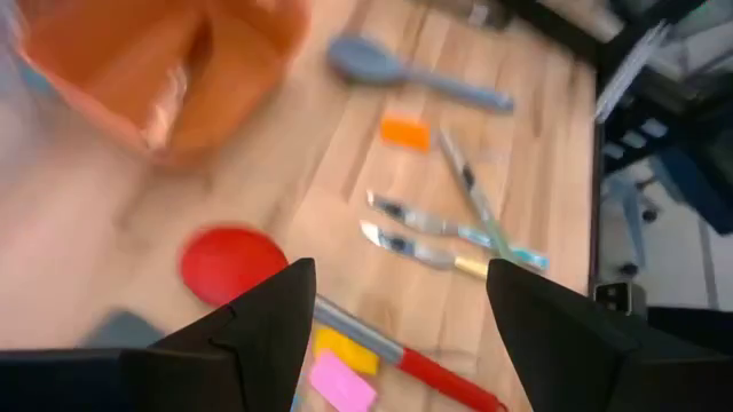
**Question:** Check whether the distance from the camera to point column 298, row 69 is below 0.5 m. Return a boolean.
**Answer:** True

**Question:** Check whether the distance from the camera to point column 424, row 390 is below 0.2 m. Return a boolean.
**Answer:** False

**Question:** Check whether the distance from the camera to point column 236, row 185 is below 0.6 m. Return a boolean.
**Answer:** True

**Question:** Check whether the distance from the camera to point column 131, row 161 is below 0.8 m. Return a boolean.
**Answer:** True

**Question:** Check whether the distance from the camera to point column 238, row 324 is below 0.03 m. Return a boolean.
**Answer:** False

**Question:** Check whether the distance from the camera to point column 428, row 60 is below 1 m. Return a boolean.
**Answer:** True

